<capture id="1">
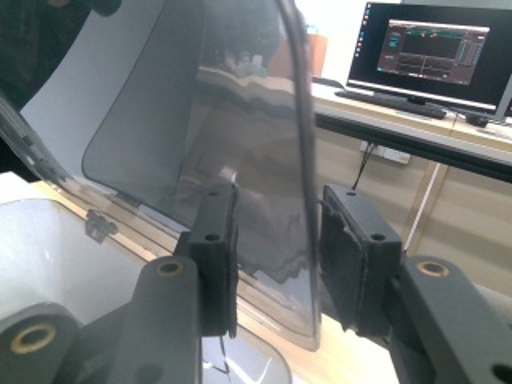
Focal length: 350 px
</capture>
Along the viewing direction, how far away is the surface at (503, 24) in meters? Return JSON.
{"answer_m": 1.24}

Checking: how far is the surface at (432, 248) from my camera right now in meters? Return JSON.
{"answer_m": 1.28}

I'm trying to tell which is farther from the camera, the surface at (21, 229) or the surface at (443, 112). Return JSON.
{"answer": "surface at (443, 112)"}

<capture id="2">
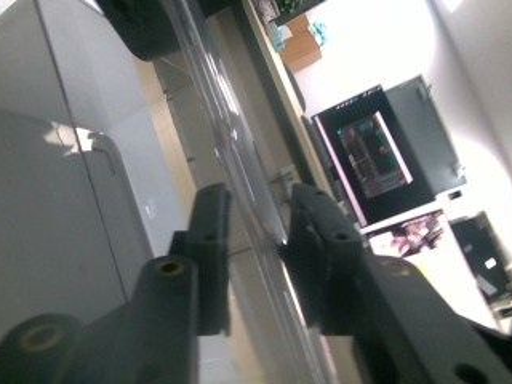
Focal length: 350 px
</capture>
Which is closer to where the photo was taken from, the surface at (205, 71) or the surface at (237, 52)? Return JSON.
{"answer": "surface at (205, 71)"}

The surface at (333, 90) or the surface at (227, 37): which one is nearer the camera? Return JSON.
{"answer": "surface at (227, 37)"}

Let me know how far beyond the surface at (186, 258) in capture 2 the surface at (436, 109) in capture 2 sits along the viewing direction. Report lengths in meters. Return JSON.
{"answer_m": 3.73}

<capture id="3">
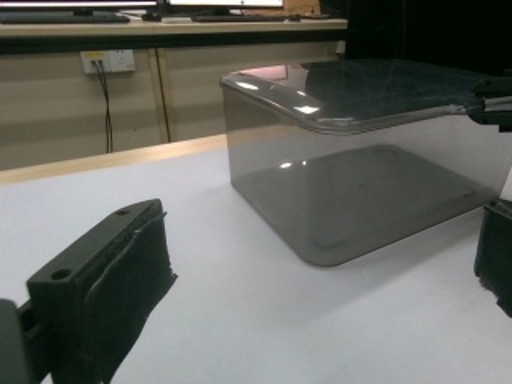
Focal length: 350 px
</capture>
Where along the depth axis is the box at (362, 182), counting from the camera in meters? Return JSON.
{"answer_m": 0.21}

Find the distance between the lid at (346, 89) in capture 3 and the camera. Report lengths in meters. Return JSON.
{"answer_m": 0.25}

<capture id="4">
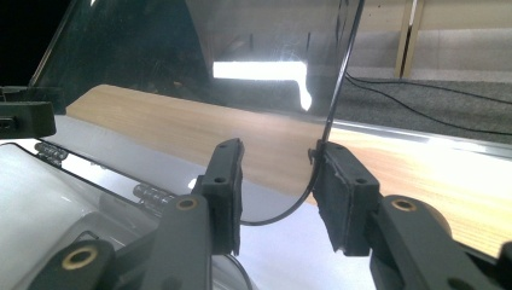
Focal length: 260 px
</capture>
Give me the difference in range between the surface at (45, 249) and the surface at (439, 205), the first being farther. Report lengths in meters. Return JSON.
{"answer_m": 0.03}

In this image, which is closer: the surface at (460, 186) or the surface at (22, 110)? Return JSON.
{"answer": "surface at (22, 110)"}

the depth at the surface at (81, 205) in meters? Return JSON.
{"answer_m": 0.25}

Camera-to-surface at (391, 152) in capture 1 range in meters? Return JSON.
{"answer_m": 1.22}

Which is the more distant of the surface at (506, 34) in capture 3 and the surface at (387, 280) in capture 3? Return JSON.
{"answer": "surface at (506, 34) in capture 3"}

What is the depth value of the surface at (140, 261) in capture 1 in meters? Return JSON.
{"answer_m": 0.21}

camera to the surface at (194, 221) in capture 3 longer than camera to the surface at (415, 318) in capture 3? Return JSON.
{"answer": true}

